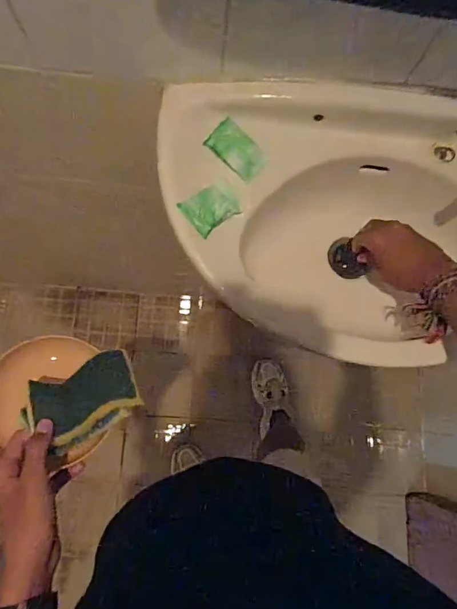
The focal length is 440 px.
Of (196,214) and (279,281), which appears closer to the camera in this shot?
(196,214)

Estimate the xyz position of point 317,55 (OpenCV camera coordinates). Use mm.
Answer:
(94, -263, 462)

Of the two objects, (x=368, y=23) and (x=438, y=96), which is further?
(x=438, y=96)

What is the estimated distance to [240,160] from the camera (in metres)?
0.49

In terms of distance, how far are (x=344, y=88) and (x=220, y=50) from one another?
0.464 feet

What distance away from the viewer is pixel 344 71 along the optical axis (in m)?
0.47

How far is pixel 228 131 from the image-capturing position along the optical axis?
48.5cm

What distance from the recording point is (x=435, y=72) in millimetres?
468

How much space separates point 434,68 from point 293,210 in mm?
214

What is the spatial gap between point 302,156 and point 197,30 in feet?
0.59

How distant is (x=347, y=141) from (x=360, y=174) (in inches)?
2.02

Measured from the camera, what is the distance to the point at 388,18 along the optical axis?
437 mm

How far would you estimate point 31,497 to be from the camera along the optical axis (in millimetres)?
389

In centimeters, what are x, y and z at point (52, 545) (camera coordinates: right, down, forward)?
(-15.9, 21.8, 39.5)

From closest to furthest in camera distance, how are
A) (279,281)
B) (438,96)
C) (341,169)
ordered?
(438,96) → (341,169) → (279,281)

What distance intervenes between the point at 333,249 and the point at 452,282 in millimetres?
187

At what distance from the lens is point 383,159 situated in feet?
1.78

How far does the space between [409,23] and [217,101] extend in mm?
205

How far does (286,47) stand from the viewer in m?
0.46

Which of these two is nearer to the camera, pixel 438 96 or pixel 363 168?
pixel 438 96

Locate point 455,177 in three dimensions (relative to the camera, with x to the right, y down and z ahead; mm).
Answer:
(281, -157, 541)

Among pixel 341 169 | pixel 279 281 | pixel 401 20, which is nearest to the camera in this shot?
pixel 401 20

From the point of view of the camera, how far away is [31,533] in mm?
382
